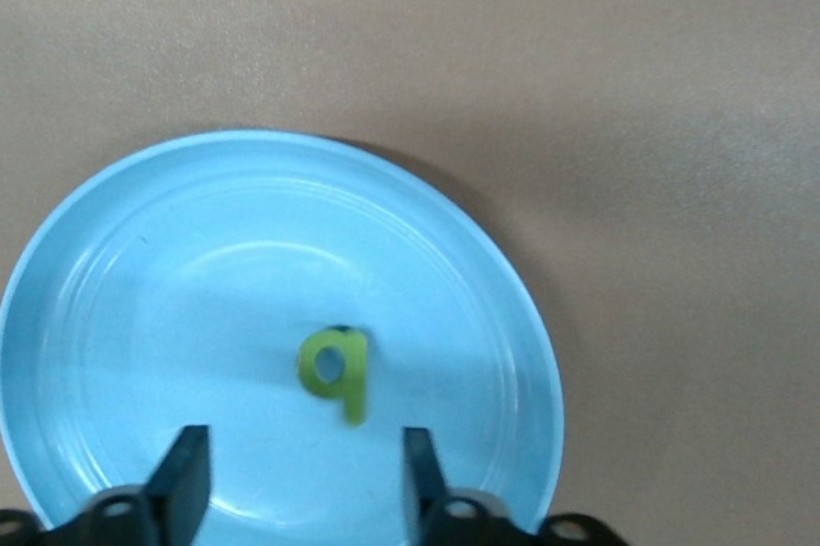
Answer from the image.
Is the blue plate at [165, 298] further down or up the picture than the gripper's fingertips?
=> Up.
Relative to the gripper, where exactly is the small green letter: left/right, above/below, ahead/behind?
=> Right by 1.1 cm, then up by 1.2 cm, then forward by 4.6 cm.
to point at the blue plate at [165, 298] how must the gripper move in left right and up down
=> Left by 5.4 cm, then up by 4.2 cm.
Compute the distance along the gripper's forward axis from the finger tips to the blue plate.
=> 5.4 cm.
